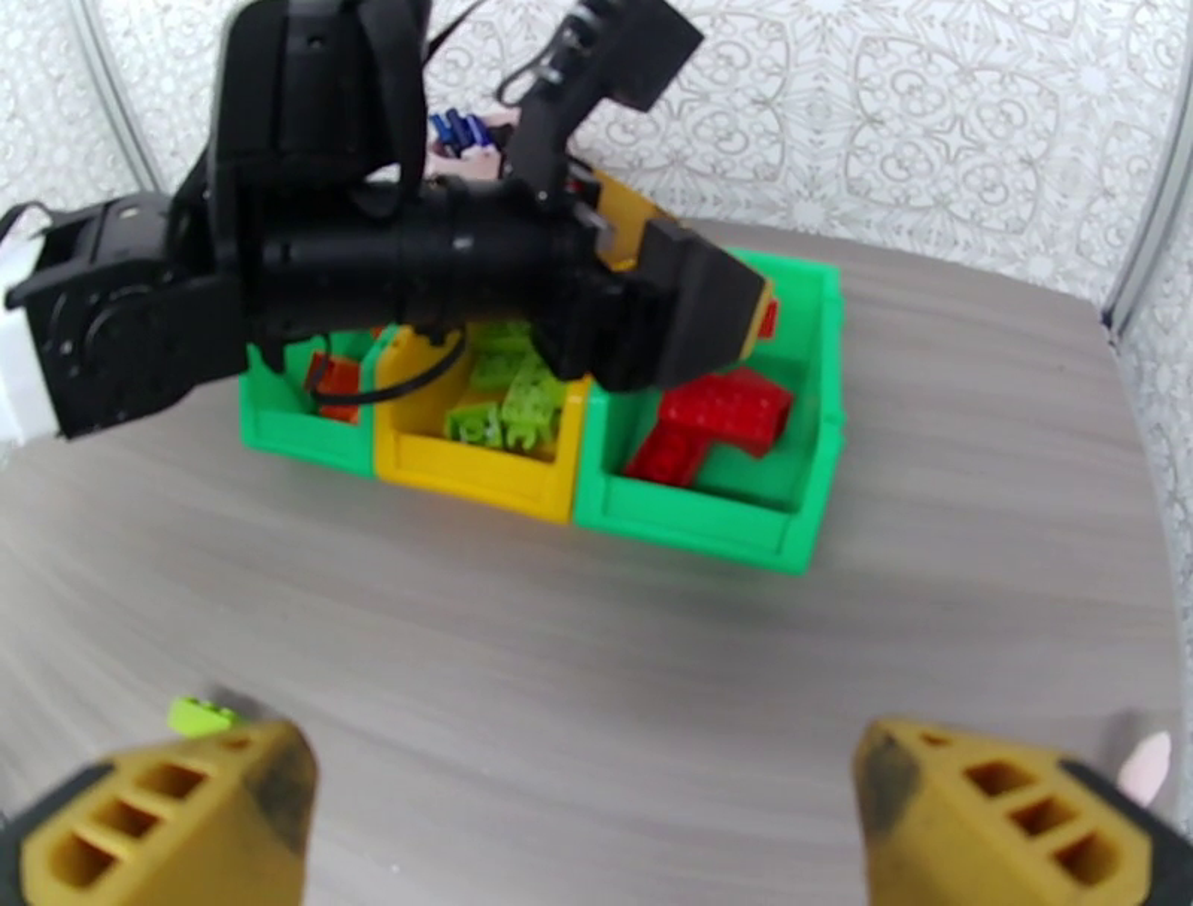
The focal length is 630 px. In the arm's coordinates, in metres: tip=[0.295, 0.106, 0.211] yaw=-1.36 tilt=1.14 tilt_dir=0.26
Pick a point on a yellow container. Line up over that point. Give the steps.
Yellow container: pixel (416, 458)
Going straight down, the gripper lands at: (650, 831)
Gap right in the picture ≈ -0.116 m
Gap up in the picture ≈ 0.189 m
Picture right, in the arm's axes = (cos(yaw), sin(yaw)) = (cos(-1.36), sin(-1.36)) = (0.209, -0.978)
Picture up, in the arm's axes = (-sin(yaw), cos(yaw)) = (0.978, 0.209)
Move = gap right × picture right + gap up × picture up = -0.116 × (0.209, -0.978) + 0.189 × (0.978, 0.209) = (0.161, 0.153) m
New position = tip + move = (0.295, 0.106) + (0.161, 0.153) = (0.456, 0.259) m
Distance to move = √(0.161² + 0.153²) = 0.222 m
Lined up already (within 0.02 m)? 0.222 ≥ 0.02, so no
